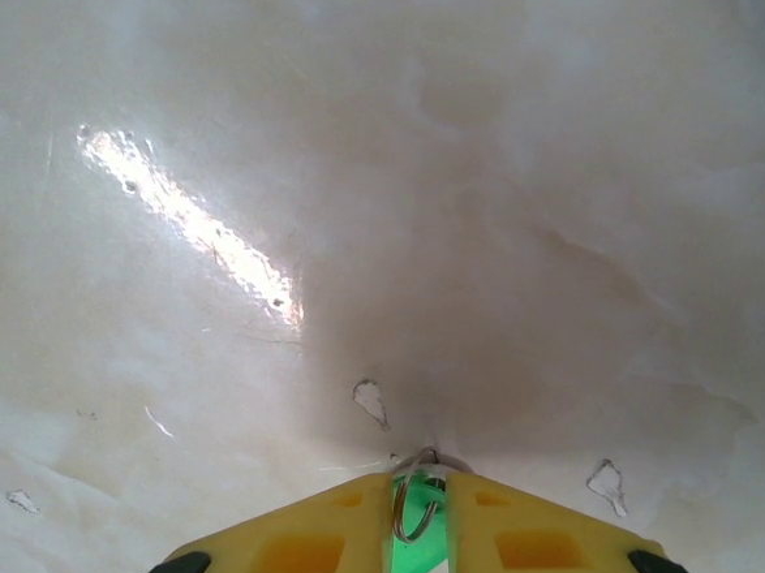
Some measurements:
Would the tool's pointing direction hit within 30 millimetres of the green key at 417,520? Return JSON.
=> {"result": true}
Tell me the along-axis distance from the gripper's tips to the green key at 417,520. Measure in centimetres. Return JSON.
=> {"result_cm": 0.7}
